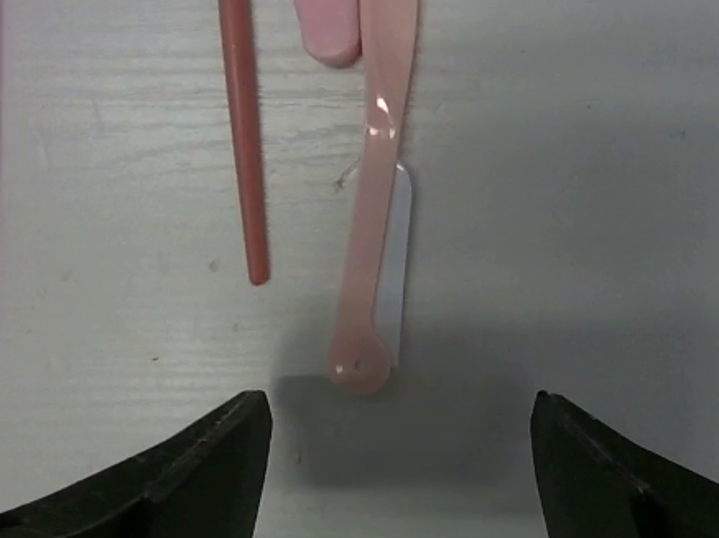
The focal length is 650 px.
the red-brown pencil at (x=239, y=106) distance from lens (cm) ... 14.5
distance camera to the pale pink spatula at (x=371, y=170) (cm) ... 14.6
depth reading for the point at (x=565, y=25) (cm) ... 13.6
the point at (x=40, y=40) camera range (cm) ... 15.0
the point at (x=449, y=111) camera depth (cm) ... 14.2
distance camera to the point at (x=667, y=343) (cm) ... 14.4
